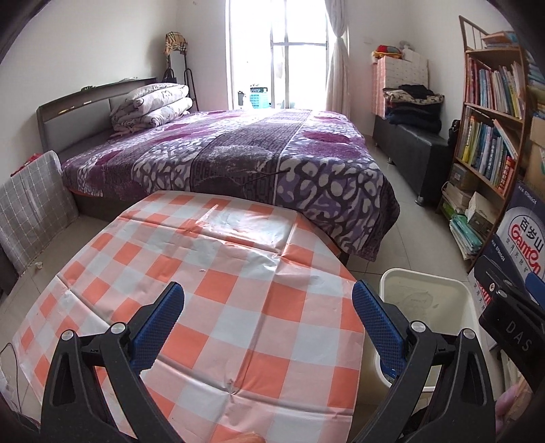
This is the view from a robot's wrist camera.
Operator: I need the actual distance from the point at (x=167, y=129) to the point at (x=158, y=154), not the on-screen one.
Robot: The direct distance between the point at (x=167, y=129) and the point at (x=158, y=154) works out to 73.2 cm.
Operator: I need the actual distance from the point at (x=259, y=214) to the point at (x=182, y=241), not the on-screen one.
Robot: The direct distance between the point at (x=259, y=214) and the point at (x=182, y=241) works out to 18.3 cm.
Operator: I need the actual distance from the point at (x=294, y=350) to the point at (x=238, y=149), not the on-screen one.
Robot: The direct distance between the point at (x=294, y=350) and the point at (x=238, y=149) works out to 55.0 cm.
